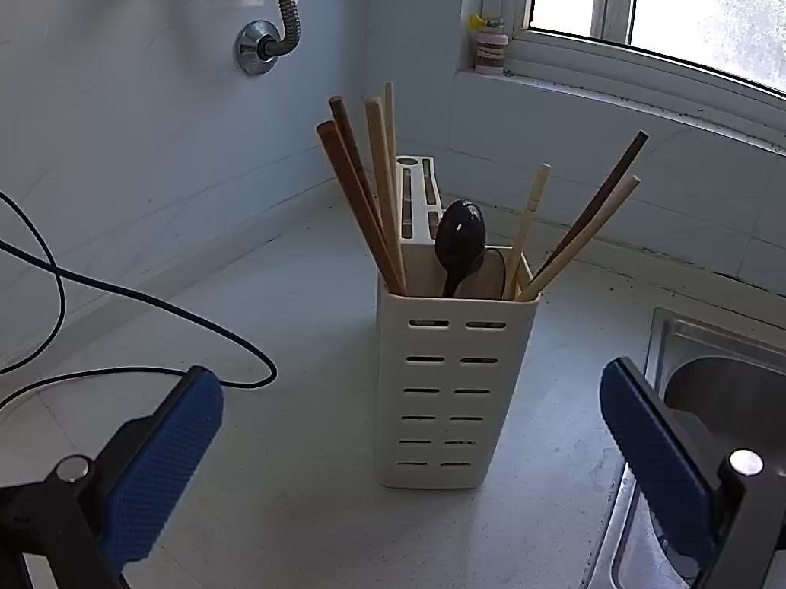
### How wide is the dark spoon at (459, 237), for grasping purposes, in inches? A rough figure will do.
Something like 1in.

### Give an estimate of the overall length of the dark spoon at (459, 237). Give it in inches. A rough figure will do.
2in.

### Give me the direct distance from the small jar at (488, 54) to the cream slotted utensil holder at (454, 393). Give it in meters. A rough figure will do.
Approximately 0.49m.

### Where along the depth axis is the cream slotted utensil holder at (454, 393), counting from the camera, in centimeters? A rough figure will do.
Close to 25cm.

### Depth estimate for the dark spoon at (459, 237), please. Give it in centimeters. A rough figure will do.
Roughly 25cm.

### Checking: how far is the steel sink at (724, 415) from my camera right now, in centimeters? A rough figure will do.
It's about 40cm away.

